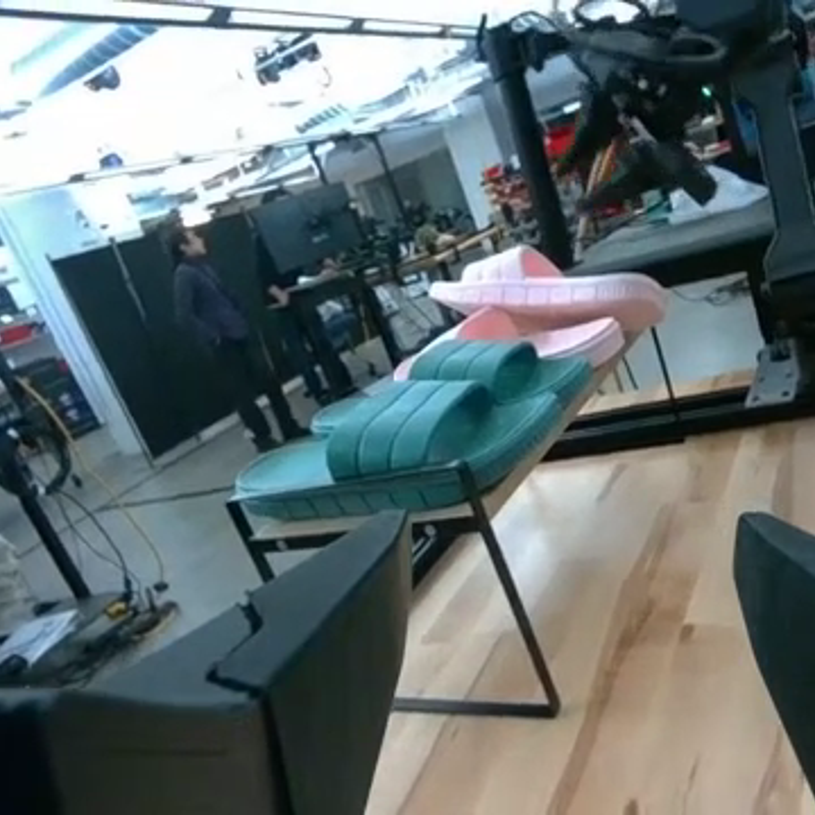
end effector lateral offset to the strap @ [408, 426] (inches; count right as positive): -2.9
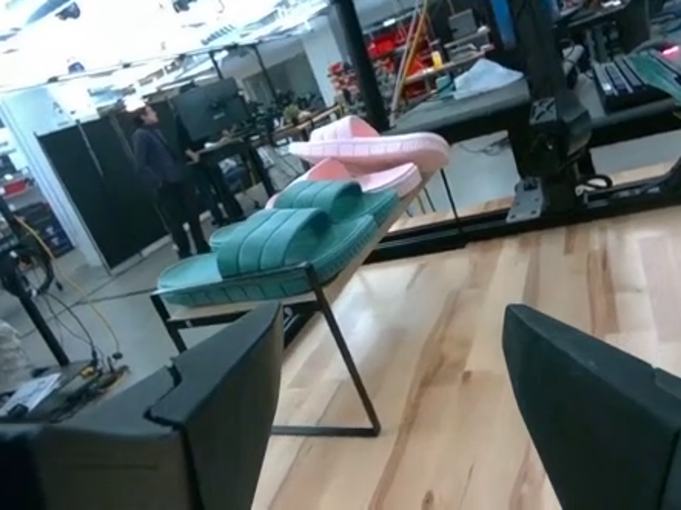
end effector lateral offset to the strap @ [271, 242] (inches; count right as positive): -3.3
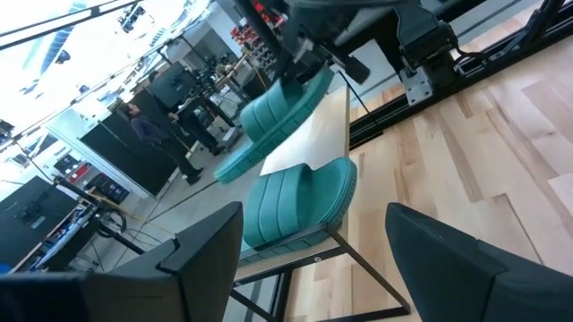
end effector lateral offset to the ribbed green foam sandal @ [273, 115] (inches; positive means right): -1.3
